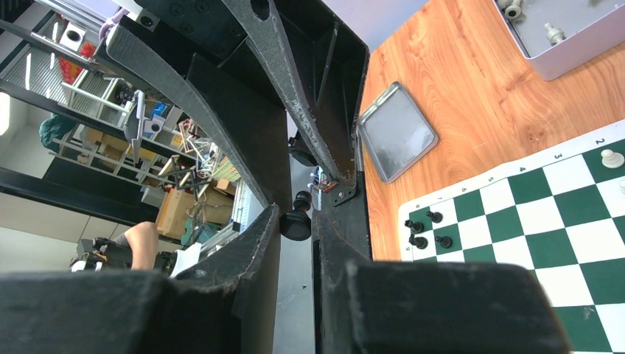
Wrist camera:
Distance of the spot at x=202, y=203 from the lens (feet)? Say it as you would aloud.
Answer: eleven feet
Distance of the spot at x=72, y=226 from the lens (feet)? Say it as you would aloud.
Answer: twelve feet
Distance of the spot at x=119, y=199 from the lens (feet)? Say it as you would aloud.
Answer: thirteen feet
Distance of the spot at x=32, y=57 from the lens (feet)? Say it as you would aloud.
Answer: eleven feet
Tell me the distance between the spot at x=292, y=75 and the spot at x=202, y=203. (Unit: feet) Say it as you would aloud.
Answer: eleven feet
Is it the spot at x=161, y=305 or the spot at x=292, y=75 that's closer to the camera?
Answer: the spot at x=161, y=305
